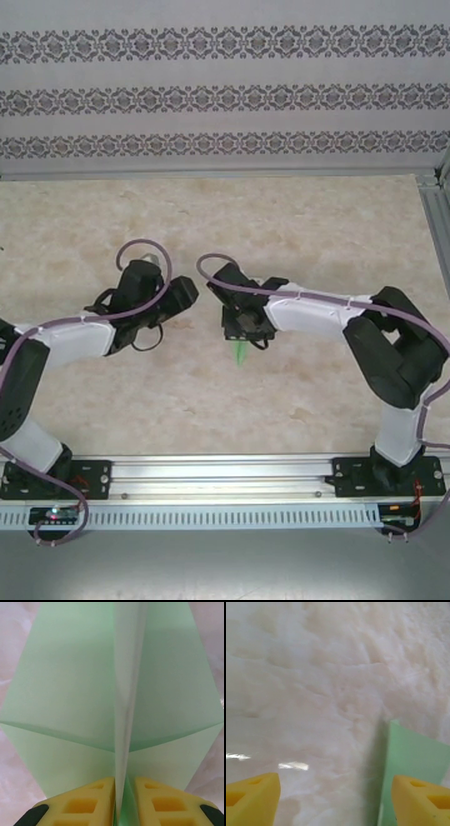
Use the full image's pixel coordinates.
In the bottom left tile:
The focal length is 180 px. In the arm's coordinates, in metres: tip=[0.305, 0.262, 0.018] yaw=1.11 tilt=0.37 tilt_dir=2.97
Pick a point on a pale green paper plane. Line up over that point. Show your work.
Pale green paper plane: at (72, 695)
Spot straight below the gripper: (125, 785)
Gap right in the image: about -0.028 m
Gap up in the image: about 0.046 m
Image right, in the arm's axes = (cos(yaw), sin(yaw)) = (cos(1.11), sin(1.11)) = (0.445, 0.896)
Image up, in the arm's axes = (-sin(yaw), cos(yaw)) = (-0.896, 0.445)
Move = gap right * image right + gap up * image up = -0.028 * (0.445, 0.896) + 0.046 * (-0.896, 0.445) = (-0.054, -0.005) m
Target = tip + move = (0.305, 0.262) + (-0.054, -0.005) = (0.251, 0.257) m
Length of the move = sqrt((-0.054)^2 + (-0.005)^2) = 0.054 m
Lined up before moving (within 0.02 m)? 0.054 >= 0.02, so no
